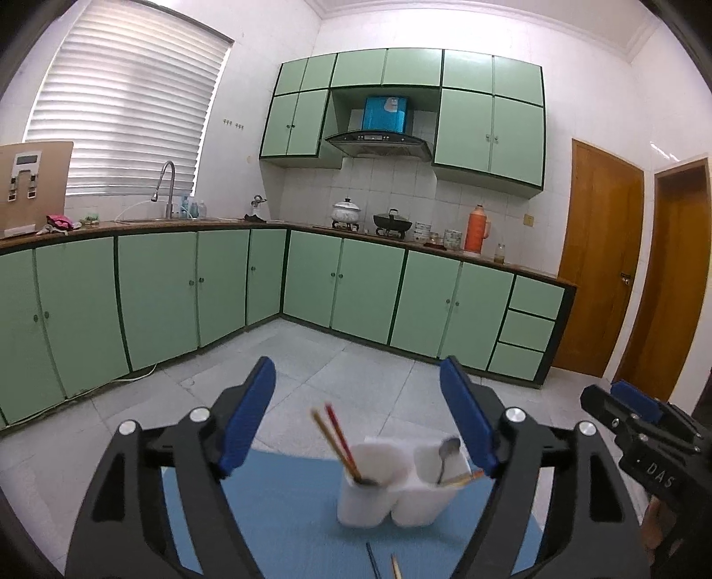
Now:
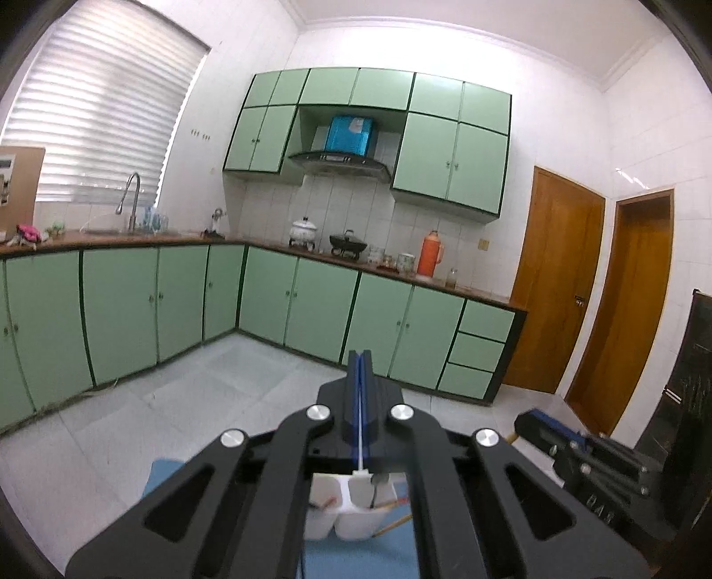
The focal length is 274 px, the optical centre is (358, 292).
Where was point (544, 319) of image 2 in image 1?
[592, 297]
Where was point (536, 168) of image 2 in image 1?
[574, 141]
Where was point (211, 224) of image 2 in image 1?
[251, 210]
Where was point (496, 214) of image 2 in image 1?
[540, 187]
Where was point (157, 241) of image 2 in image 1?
[195, 225]
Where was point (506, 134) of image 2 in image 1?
[541, 105]
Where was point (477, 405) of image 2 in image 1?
[527, 387]
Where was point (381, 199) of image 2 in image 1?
[423, 177]
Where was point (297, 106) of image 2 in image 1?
[329, 89]
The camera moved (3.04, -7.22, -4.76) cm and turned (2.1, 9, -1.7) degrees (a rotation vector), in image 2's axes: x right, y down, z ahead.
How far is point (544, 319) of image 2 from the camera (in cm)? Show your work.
In image 1: (592, 297)
Lens distortion: too large to triangulate
Depth ≈ 208.0 cm
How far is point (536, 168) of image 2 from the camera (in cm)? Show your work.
In image 1: (574, 141)
Lens distortion: too large to triangulate
Depth ≈ 188.9 cm
